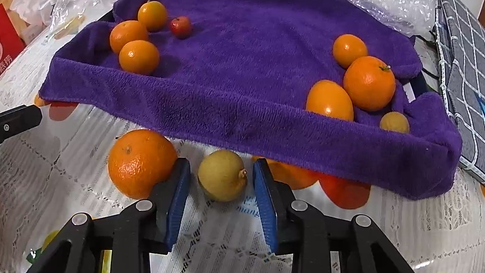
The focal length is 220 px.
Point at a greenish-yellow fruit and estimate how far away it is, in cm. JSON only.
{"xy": [221, 173], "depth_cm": 10.6}
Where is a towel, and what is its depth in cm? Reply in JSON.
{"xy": [221, 100], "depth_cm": 11.5}
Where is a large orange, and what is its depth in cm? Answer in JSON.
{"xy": [141, 159], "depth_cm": 10.3}
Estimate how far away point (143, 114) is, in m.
0.14
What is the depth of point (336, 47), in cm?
16.7
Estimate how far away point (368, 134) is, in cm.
9.6
